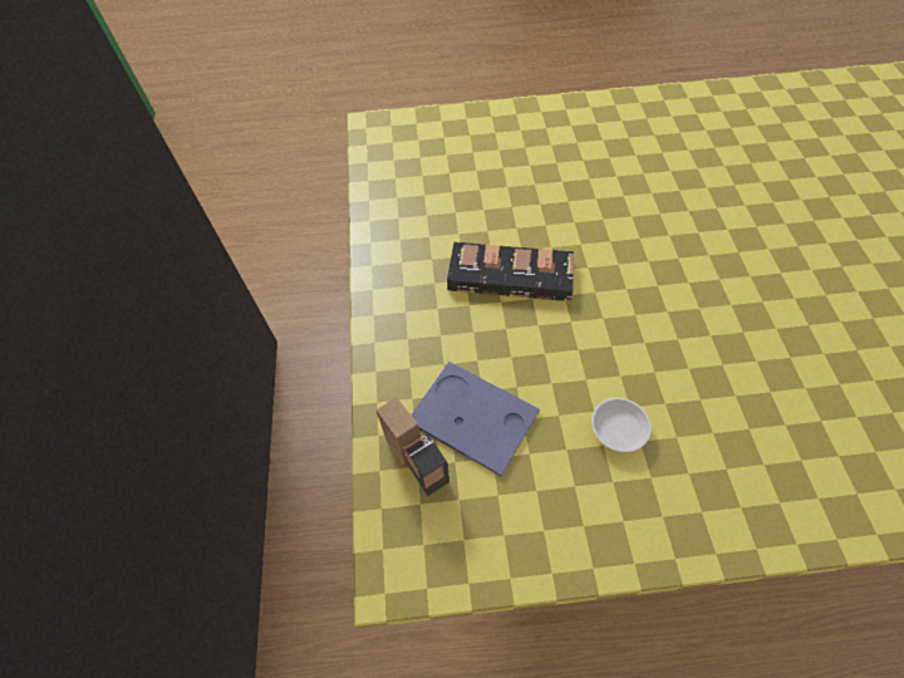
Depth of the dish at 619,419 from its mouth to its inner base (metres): 0.015
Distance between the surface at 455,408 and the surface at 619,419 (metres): 0.208
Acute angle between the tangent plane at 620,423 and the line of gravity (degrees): 90
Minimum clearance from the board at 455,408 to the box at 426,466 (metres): 0.020
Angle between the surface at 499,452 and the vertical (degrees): 90
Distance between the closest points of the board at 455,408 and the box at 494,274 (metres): 0.121
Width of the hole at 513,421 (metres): 0.025
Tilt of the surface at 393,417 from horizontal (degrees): 1
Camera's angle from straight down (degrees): 32
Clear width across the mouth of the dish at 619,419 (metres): 0.067
